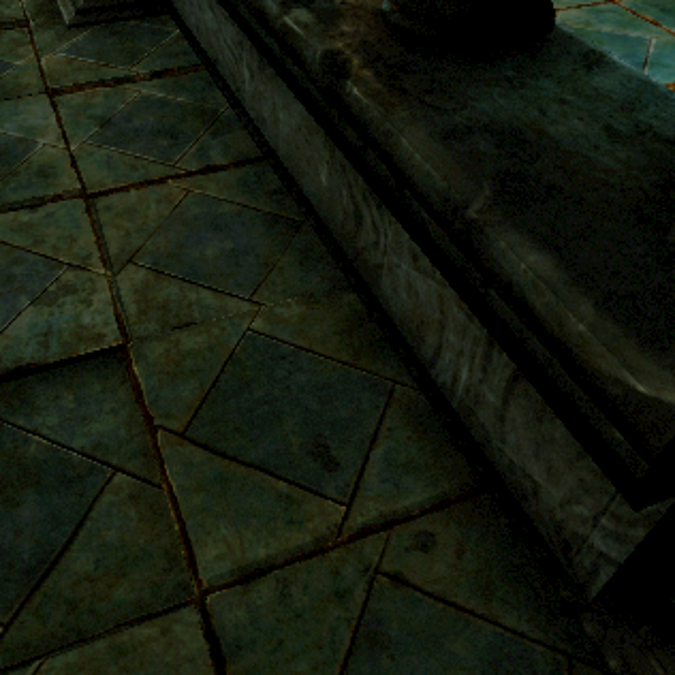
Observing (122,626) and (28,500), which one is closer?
(122,626)

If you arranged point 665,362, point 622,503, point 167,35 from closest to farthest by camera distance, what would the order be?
1. point 665,362
2. point 622,503
3. point 167,35

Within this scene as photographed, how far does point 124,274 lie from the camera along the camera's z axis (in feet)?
7.16

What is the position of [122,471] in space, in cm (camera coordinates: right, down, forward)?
(-56, 34, 173)

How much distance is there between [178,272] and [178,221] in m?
0.27

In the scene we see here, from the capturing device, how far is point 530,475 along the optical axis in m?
1.59

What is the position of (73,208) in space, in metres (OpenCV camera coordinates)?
(-0.97, -0.47, 2.38)

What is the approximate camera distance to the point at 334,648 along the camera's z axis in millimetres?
1482

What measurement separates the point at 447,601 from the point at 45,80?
2.78 metres

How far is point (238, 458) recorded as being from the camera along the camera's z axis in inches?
68.6

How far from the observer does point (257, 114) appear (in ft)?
8.76

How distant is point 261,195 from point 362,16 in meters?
0.88

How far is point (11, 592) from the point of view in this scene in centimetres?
150

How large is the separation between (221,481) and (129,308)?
695 millimetres

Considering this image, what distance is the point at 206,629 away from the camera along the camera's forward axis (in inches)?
57.6

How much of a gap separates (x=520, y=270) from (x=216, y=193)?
5.26ft

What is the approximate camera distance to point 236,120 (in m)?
2.85

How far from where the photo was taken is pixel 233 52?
8.97ft

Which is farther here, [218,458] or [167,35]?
[167,35]

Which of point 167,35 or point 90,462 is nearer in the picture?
point 90,462

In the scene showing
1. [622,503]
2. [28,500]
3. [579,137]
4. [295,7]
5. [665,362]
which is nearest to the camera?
[665,362]

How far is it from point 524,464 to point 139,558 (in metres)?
0.91

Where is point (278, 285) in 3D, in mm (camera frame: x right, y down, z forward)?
(-202, -176, 2203)
